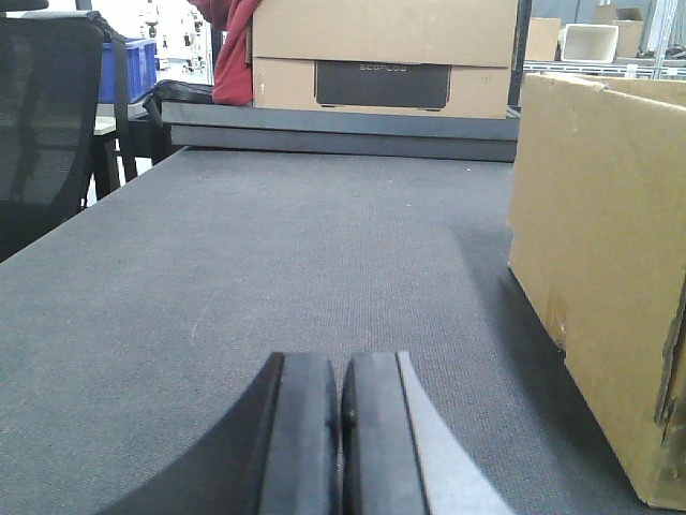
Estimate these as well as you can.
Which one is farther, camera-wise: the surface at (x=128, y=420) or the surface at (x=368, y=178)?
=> The surface at (x=368, y=178)
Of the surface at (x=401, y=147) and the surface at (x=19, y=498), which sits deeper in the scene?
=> The surface at (x=401, y=147)
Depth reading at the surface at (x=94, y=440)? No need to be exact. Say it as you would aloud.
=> Thirty-one centimetres
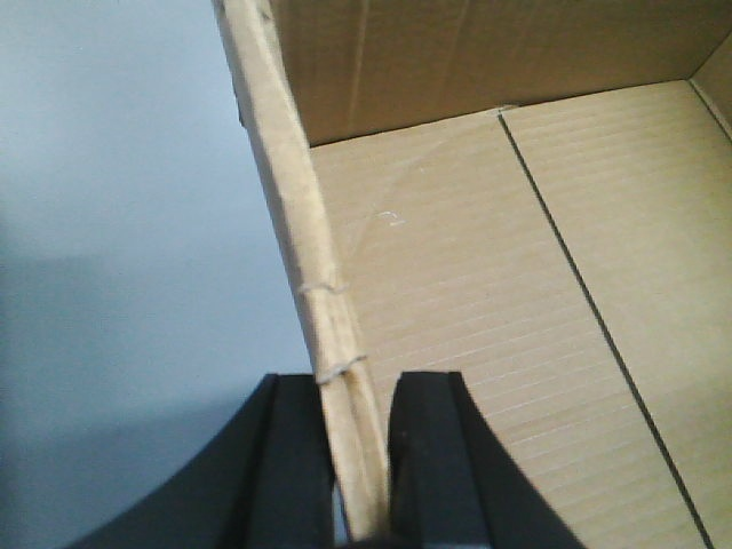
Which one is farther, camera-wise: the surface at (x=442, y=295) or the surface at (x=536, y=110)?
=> The surface at (x=536, y=110)
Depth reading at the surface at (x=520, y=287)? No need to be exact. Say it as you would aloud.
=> Thirty-one centimetres
